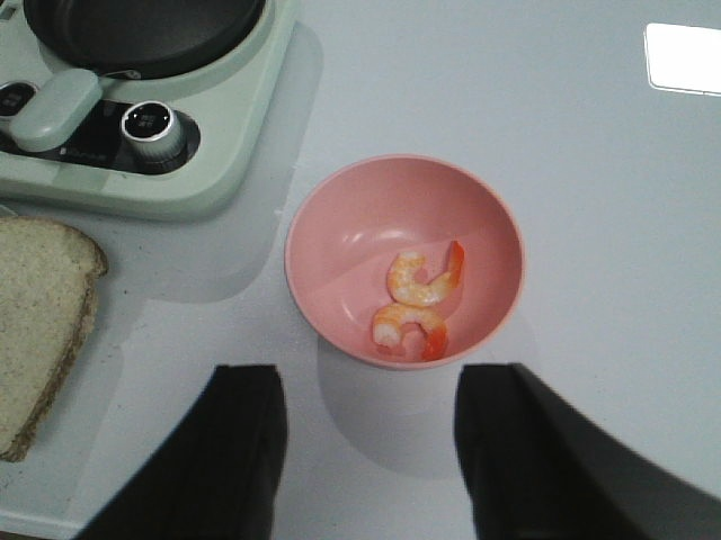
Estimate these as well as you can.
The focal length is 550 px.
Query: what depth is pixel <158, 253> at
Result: about 37.8 cm
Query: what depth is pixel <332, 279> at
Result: about 34.5 cm
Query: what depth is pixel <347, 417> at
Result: about 32.5 cm
